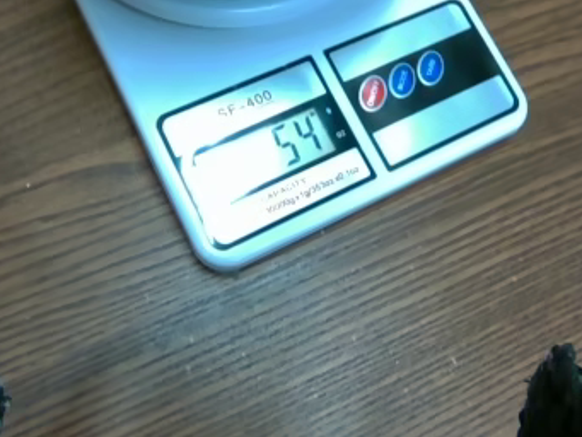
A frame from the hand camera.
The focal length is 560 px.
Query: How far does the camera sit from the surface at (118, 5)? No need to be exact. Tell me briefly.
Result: Close to 21cm.
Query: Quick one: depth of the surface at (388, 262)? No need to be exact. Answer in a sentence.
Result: Its depth is about 22cm.
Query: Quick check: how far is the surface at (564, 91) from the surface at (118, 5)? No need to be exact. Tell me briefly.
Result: Close to 20cm.
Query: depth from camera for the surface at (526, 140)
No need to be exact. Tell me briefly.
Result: 24cm from the camera.
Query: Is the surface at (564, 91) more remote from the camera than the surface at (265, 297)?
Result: Yes
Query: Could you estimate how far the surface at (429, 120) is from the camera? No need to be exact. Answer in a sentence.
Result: The camera is 22cm from the surface at (429, 120).
